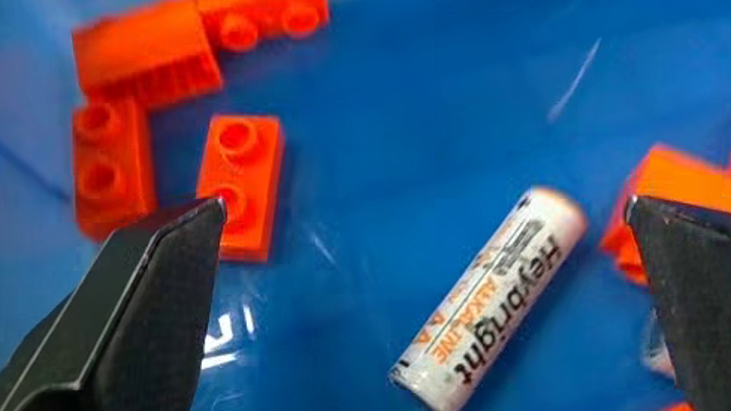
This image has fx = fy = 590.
Straight-line distance, the battery to the orange bricks: 6 cm.
In real life, the battery is about 5 cm long.
The image puts the orange bricks at a depth of 13 cm.
